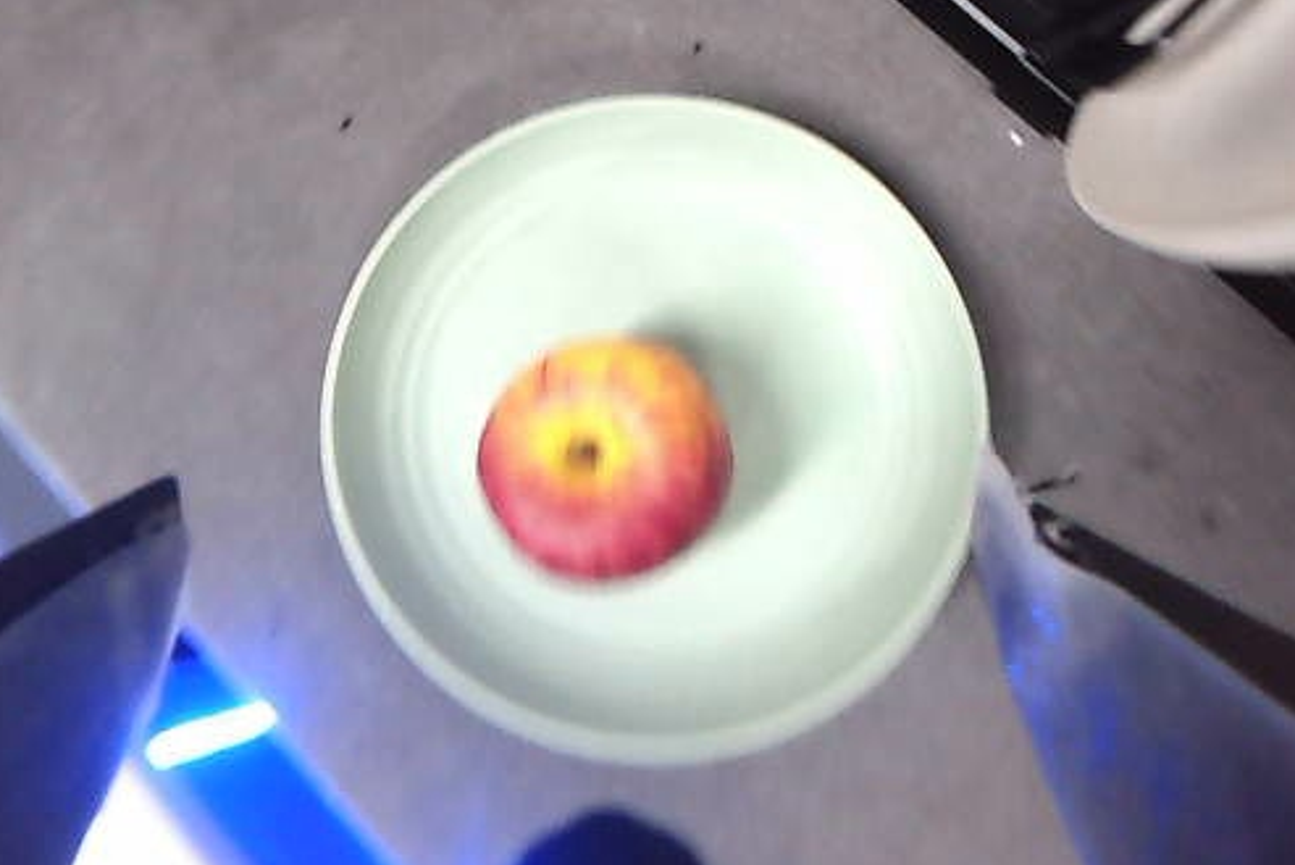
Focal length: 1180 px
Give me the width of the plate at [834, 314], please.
19.8 cm or so.

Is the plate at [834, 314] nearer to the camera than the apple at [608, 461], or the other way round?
The apple, I think.

